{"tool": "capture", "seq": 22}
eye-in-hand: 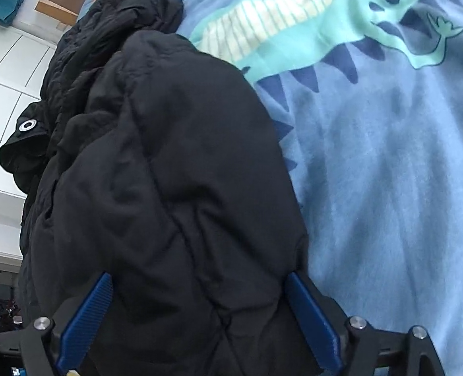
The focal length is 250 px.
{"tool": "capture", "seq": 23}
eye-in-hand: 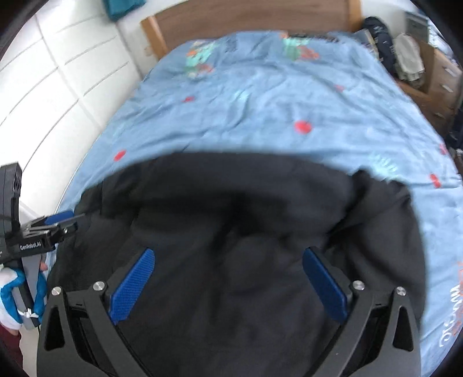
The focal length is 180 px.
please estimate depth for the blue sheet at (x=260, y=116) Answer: 15.4 in
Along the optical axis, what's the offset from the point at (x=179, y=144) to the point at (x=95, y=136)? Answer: 18.3 in
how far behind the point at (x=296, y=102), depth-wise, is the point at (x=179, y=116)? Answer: 2.8 in
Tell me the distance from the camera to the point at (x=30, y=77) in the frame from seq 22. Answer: 44.8 in
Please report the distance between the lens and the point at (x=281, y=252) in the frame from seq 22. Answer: 4.0 in
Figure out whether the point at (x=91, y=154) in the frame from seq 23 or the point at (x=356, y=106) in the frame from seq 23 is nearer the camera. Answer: the point at (x=356, y=106) in the frame from seq 23
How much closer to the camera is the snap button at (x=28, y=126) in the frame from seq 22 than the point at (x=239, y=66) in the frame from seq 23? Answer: 14.9 in
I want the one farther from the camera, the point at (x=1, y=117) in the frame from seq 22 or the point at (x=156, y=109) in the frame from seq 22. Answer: the point at (x=1, y=117) in the frame from seq 22
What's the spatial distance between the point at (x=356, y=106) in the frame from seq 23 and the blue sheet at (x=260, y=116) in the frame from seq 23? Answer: 10.6 in
